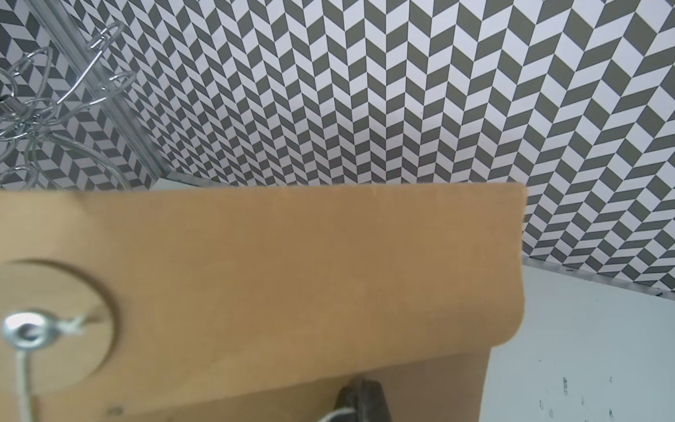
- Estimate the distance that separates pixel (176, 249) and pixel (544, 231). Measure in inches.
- Roughly 21.6 inches in a straight line.
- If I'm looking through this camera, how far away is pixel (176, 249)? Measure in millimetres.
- The depth is 69 millimetres.
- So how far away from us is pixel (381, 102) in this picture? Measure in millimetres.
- About 443 millimetres from the camera.
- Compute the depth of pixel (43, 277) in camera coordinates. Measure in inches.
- About 2.4 inches from the camera.
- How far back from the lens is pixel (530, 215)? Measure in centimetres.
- 48.9 centimetres from the camera.
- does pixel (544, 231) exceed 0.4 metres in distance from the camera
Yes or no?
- Yes
